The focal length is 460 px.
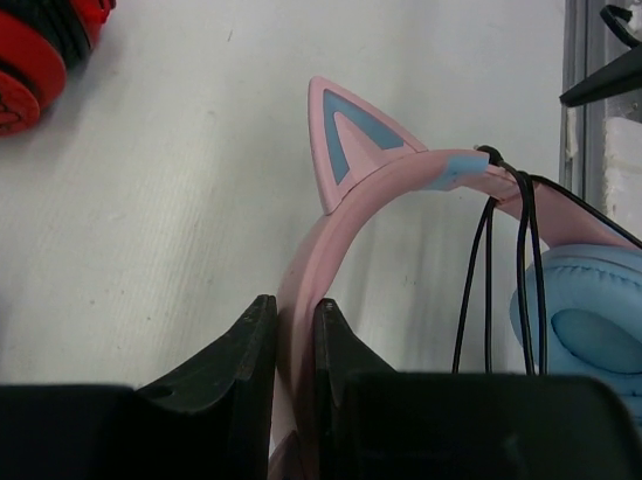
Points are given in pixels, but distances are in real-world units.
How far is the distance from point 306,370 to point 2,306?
0.19m

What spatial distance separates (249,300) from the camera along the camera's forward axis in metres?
0.27

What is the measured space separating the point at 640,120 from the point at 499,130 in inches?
5.35

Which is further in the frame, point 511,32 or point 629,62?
point 511,32

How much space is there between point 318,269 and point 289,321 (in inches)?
0.74

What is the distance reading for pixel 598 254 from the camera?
190 millimetres

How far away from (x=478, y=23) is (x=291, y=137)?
202 millimetres

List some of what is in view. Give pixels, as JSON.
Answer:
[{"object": "thin black cable", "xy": [488, 276]}]

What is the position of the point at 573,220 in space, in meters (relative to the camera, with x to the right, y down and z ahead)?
(0.109, -0.009, 0.199)

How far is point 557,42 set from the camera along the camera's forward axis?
407 millimetres

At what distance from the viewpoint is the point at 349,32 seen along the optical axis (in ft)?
1.13

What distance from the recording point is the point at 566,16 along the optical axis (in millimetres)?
420

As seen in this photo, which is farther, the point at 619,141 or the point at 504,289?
the point at 619,141

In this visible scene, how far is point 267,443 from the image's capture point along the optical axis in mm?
111

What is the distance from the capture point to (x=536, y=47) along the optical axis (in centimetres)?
39.7

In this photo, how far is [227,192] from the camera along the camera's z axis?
0.930 feet

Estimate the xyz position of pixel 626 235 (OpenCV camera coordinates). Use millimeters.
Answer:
(124, -2, 186)
